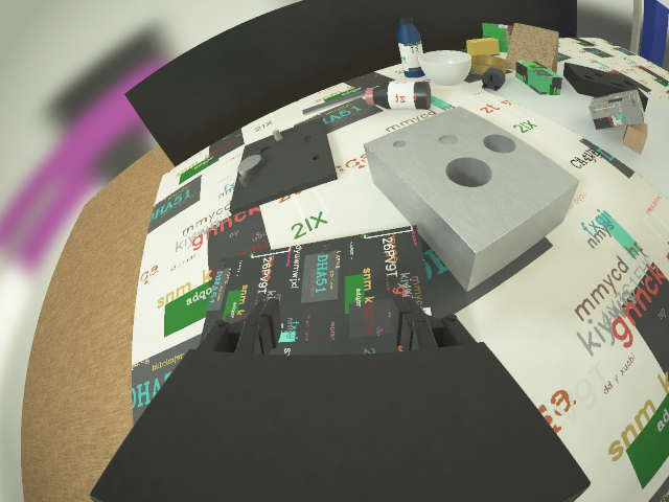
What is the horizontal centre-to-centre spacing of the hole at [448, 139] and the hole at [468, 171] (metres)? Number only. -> 0.052
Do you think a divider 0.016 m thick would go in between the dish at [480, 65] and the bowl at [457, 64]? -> Yes
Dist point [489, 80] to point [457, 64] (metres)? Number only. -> 0.061
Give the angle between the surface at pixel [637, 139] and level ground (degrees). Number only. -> 90
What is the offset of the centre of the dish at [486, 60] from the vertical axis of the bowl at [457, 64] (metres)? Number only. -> 0.119
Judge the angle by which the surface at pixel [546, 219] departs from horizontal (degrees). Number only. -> 90
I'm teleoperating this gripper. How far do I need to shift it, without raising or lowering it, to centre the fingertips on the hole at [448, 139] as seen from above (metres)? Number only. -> 0.197
